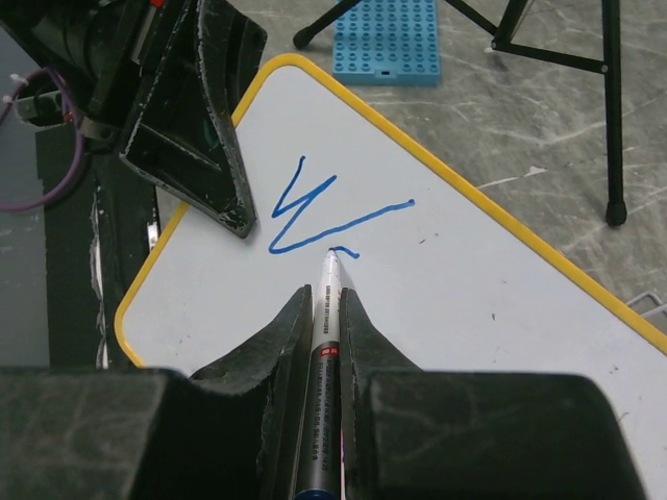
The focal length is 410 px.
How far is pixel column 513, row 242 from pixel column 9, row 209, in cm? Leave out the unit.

51.0

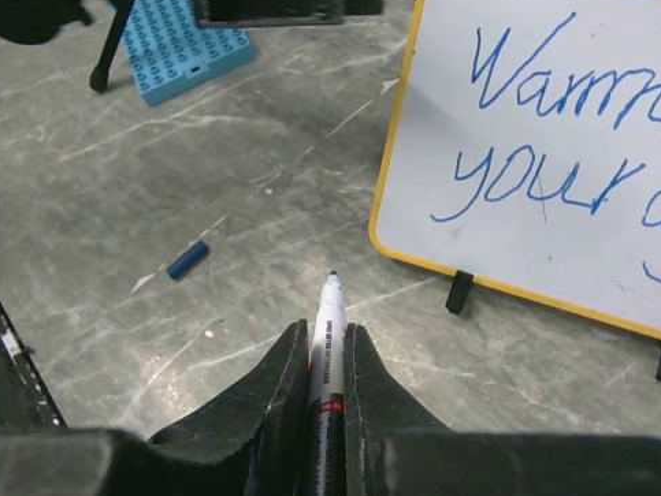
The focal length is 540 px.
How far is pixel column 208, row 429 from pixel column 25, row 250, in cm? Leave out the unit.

53.1

